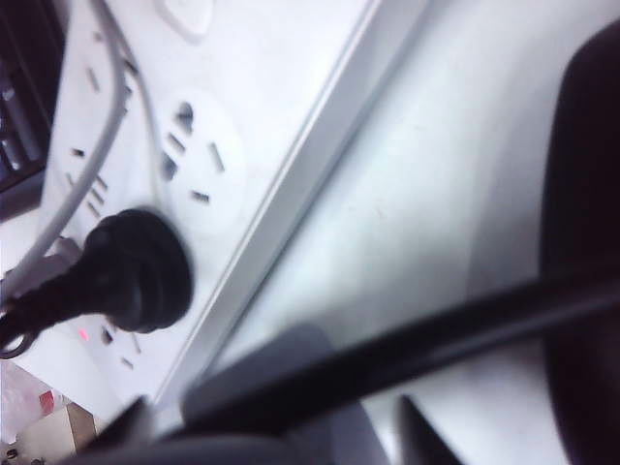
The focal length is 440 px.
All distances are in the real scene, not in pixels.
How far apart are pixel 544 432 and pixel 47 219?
0.608 ft

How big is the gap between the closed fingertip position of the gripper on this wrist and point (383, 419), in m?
0.06

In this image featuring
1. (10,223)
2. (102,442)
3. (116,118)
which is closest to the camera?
(102,442)

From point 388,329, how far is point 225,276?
0.05 metres

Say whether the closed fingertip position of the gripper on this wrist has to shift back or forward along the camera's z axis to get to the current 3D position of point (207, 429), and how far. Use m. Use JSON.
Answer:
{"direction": "back", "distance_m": 0.018}

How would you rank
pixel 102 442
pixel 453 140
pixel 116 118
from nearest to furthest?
1. pixel 102 442
2. pixel 453 140
3. pixel 116 118

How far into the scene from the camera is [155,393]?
16.2 cm

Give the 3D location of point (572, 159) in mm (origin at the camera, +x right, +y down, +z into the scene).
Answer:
(48, -13, 82)

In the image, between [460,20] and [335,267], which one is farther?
[335,267]

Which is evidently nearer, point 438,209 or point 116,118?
point 438,209

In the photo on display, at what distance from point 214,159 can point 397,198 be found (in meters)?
0.05

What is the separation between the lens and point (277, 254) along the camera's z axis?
142 mm

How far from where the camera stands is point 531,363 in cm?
10.6

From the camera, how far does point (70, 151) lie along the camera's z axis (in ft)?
0.51

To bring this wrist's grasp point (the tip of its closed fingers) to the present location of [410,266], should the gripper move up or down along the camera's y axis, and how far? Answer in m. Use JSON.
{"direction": "up", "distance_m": 0.027}

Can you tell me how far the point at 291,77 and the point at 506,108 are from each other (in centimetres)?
4.7

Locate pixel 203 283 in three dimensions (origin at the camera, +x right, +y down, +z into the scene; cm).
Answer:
(-3.3, 1.5, 13.0)

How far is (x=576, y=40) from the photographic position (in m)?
0.09

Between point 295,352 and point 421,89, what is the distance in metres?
0.10

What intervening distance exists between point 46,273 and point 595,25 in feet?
0.59

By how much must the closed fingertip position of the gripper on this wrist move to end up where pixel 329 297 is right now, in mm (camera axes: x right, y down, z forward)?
(13, -16, 43)

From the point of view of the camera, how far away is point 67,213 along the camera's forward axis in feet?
0.52

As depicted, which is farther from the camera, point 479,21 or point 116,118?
point 116,118

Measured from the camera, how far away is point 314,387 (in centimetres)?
7.9

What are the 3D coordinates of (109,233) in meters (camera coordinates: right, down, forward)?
(-0.060, 0.001, 0.129)

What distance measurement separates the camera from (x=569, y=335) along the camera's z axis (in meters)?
0.09

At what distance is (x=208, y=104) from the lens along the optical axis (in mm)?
111
